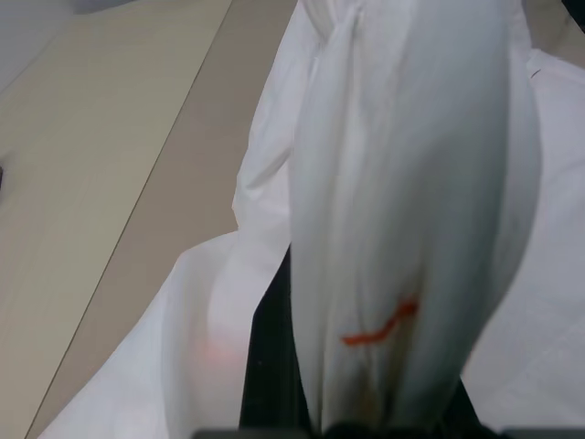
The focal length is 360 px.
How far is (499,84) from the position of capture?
73mm

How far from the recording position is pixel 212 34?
1.700 ft

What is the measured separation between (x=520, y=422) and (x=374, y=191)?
0.529 ft

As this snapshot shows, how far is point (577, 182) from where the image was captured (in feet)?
0.724

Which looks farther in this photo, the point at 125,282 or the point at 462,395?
the point at 125,282

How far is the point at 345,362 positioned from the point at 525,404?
6.07 inches

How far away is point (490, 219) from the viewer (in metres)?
0.069

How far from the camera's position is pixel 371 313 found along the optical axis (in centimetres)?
6.3

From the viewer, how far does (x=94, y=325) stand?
0.263 meters

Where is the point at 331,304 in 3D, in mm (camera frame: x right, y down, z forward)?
(7, 15, 67)

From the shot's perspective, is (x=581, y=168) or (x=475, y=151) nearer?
(x=475, y=151)

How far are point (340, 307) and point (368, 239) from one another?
0.013m

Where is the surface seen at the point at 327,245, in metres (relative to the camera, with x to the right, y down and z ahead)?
(0.007, 0.005, 0.072)

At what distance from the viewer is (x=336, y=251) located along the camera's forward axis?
70 millimetres

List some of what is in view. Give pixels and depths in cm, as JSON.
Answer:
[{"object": "cloth", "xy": [402, 211], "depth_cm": 6.4}]

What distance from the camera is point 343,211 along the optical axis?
0.234 feet

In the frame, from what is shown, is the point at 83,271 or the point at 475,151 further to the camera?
the point at 83,271

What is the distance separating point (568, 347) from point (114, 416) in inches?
9.80
